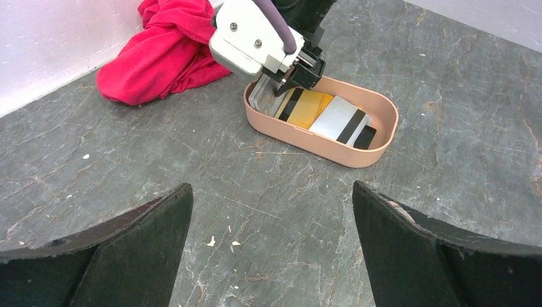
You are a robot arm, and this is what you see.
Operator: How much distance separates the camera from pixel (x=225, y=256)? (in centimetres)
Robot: Roughly 28.1 centimetres.
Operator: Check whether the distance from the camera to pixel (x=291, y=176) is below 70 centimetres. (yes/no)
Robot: yes
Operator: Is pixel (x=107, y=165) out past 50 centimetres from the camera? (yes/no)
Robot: no
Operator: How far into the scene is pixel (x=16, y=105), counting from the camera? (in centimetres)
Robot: Somewhere near 39.6 centimetres.
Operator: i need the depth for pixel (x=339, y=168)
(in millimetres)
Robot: Somewhere near 341 millimetres.
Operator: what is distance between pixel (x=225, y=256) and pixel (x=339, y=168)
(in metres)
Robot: Around 0.166 metres, point to point.
